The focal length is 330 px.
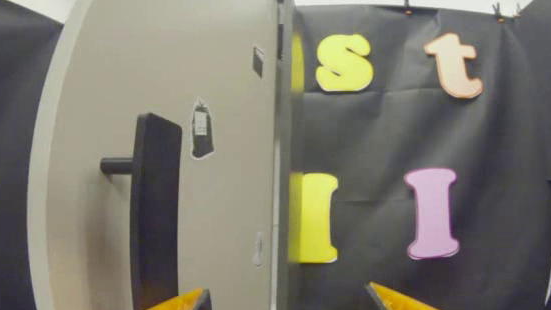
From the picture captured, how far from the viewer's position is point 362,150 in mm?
961

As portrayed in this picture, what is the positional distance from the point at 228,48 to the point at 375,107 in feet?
2.49

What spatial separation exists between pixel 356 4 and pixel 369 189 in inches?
31.81

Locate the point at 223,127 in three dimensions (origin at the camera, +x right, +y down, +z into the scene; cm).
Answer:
(-5.1, -3.1, 30.7)

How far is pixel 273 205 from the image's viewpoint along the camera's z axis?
461 mm

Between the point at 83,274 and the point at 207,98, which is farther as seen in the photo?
the point at 207,98

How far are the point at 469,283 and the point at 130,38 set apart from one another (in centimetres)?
104.2

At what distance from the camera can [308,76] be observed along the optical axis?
1.06m

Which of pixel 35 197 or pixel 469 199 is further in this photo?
pixel 469 199

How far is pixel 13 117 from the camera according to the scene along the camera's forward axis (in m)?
0.91

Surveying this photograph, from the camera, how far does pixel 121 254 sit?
15.7 centimetres

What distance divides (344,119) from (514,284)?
2.735ft

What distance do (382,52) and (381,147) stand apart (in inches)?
15.45

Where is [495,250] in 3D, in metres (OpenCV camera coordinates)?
(0.667, 0.319, 0.760)

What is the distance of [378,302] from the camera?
0.12 meters

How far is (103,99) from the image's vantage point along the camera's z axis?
0.16 meters

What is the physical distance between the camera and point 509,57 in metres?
0.86

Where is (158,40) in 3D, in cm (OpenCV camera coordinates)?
(-8.3, -9.4, 20.5)

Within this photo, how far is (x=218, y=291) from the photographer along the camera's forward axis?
0.891ft

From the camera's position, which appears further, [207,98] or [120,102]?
[207,98]

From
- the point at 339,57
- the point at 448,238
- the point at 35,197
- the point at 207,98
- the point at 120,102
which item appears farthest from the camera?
the point at 339,57

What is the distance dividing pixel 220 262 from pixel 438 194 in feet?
2.56

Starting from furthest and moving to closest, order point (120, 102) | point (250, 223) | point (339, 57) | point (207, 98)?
point (339, 57), point (250, 223), point (207, 98), point (120, 102)
